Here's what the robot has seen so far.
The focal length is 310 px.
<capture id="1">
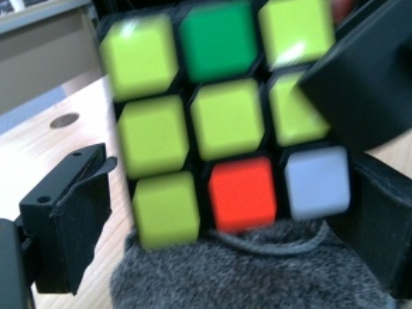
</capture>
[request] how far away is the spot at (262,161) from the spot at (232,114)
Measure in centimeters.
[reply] 1.2 centimeters.
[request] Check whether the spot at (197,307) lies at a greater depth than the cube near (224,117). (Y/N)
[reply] Y.
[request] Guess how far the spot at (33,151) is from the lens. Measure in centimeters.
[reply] 41.4 centimeters.
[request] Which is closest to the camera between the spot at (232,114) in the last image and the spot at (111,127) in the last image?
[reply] The spot at (232,114) in the last image.
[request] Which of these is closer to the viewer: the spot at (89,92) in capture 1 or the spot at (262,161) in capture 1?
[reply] The spot at (262,161) in capture 1.
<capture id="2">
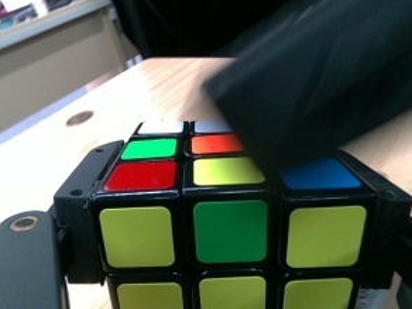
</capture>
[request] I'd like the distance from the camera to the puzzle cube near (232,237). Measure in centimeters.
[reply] 7.2 centimeters.
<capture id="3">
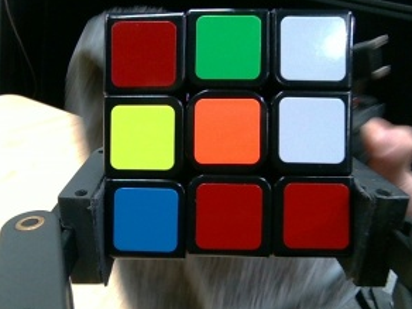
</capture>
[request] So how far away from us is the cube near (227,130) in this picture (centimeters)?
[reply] 7.9 centimeters.
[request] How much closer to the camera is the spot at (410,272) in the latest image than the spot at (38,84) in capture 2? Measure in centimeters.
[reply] 143.7 centimeters.
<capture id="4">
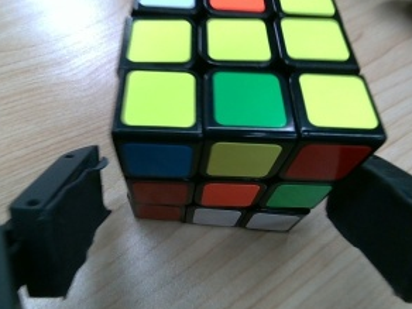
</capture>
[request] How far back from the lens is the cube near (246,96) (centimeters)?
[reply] 6.2 centimeters.
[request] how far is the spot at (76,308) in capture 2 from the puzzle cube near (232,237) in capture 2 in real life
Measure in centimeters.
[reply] 19.1 centimeters.
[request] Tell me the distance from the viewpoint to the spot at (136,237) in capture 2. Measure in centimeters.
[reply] 7.1 centimeters.
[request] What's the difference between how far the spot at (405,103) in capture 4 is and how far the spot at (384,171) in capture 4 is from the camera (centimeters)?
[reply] 7.5 centimeters.
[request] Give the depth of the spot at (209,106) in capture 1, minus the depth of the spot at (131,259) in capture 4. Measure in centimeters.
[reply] -3.6 centimeters.
